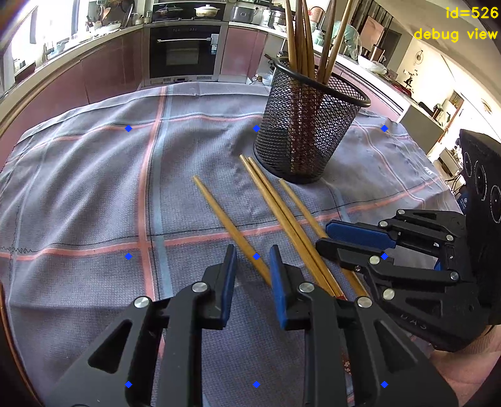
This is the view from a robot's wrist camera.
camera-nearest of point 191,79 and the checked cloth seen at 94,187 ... the checked cloth seen at 94,187
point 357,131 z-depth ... 27.9 cm
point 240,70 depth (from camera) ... 187.4 cm
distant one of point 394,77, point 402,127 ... point 394,77
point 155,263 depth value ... 10.8 cm
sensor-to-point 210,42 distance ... 147.2 cm
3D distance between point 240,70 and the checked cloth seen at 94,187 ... 232.4 cm
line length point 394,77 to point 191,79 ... 268.1 cm
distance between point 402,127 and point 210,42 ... 200.9 cm
